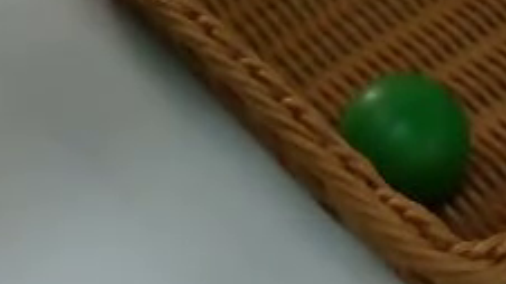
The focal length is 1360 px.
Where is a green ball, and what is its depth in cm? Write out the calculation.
Pixel: (406, 130)
Opposite edges: (368, 87), (463, 181)
Size in the image = sqrt((463 - 368)^2 + (181 - 87)^2) = 134 px
Physical size ≈ 4.3 cm
Distance = focal length * physical size / size in the image = 1360 * 4.3 / 134 = 43.6 cm
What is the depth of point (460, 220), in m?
0.452
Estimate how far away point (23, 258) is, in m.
0.466
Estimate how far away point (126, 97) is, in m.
0.514
